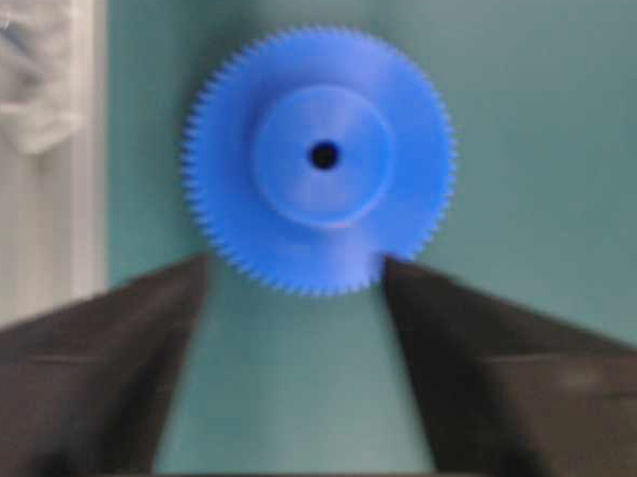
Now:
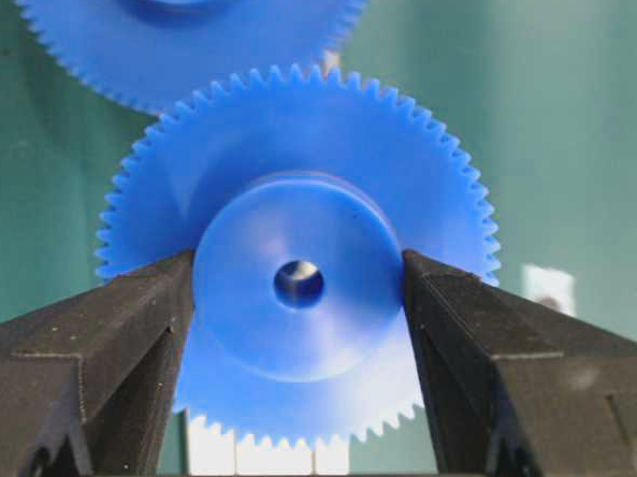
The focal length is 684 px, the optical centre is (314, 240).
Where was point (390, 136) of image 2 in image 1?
out of view
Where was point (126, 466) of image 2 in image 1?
on the gripper
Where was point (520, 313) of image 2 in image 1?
on the gripper
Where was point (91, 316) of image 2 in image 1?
on the gripper
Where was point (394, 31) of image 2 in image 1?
out of view
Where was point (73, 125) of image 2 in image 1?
out of view
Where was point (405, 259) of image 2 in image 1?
moved
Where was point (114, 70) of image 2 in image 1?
out of view
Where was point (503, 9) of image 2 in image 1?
out of view
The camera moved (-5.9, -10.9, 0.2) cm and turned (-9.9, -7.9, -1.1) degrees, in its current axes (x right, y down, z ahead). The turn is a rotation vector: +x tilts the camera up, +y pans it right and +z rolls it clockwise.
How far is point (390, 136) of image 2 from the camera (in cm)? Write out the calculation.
In image 1: out of view, so can't triangulate
Estimated depth ≈ 16.2 cm
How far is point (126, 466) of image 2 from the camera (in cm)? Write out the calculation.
In image 1: it moves with the camera, so can't triangulate
Estimated depth ≈ 11.7 cm
